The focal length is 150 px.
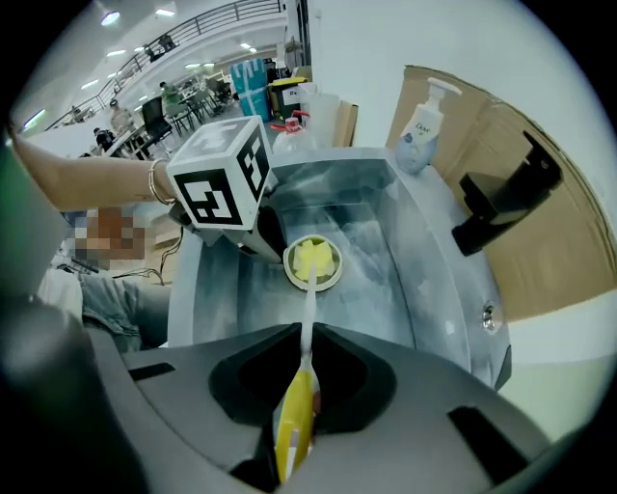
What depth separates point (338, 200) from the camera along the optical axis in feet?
1.164

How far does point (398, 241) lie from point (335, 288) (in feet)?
0.517

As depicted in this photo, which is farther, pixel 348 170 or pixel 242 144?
pixel 348 170

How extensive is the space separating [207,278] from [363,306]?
0.272 metres

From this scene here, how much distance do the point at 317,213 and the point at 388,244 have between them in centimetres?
18.5

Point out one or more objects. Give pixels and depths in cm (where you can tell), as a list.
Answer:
- sponge [312,258]
- cup [333,279]: 21.8 cm

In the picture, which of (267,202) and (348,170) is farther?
(348,170)

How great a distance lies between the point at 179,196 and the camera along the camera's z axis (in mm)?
96

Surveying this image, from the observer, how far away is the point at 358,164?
0.262 metres

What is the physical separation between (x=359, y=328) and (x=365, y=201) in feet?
1.009

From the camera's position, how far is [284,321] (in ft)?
0.806

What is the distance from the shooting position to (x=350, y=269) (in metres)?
0.293

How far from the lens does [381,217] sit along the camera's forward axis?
323 millimetres

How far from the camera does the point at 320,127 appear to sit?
0.781 metres

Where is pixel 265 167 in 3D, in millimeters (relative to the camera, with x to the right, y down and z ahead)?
(-44, -84, 131)

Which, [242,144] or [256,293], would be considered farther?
[256,293]

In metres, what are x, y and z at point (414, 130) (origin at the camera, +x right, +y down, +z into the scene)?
(0.170, -0.196, 0.166)

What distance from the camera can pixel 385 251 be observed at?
1.014 feet
